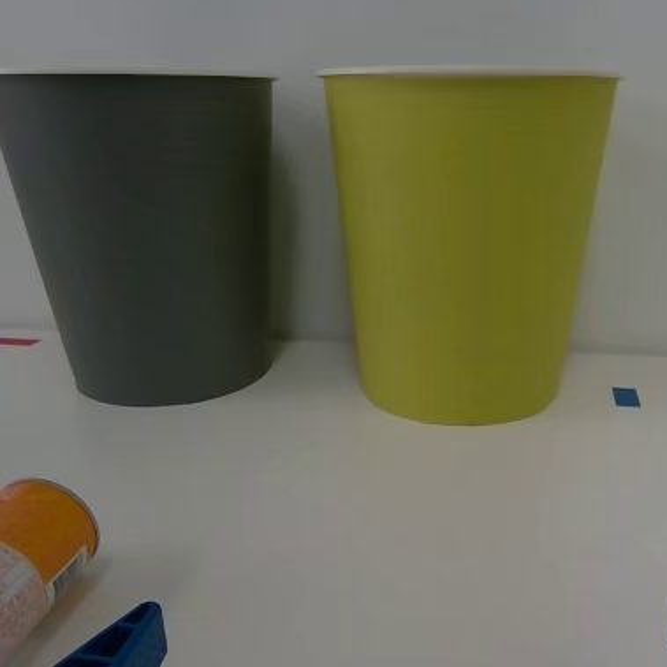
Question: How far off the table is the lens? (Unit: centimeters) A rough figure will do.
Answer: The camera is 21cm above the table.

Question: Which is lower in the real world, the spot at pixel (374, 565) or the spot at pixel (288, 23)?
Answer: Of the spot at pixel (374, 565) and the spot at pixel (288, 23), the spot at pixel (374, 565) is lower.

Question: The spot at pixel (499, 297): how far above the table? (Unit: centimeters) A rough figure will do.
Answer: Measured up from the table, the spot at pixel (499, 297) is at 9cm.

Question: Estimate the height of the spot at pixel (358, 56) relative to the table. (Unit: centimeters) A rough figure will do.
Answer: Measured up from the table, the spot at pixel (358, 56) is at 24cm.

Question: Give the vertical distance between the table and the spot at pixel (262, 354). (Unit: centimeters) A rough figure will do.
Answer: The spot at pixel (262, 354) is 2cm above the table.

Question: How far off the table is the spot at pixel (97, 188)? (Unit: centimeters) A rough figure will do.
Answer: Measured up from the table, the spot at pixel (97, 188) is at 16cm.

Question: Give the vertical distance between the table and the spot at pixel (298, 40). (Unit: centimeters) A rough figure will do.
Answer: Measured up from the table, the spot at pixel (298, 40) is at 26cm.

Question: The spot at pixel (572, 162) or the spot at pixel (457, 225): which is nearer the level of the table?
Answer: The one that's lower is the spot at pixel (457, 225).

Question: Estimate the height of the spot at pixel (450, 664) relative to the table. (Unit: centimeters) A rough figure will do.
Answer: Measured up from the table, the spot at pixel (450, 664) is at 0cm.

